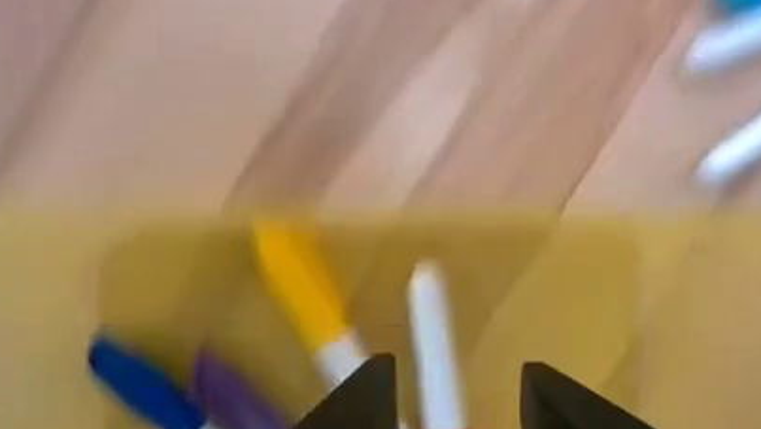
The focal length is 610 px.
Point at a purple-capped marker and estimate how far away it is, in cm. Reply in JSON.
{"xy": [244, 414], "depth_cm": 17.9}
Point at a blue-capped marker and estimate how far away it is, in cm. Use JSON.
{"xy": [138, 384], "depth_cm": 16.7}
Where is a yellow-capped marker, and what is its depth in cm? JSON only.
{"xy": [299, 280], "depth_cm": 16.9}
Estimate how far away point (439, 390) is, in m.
0.18
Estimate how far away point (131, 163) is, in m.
0.17
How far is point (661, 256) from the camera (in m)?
0.20
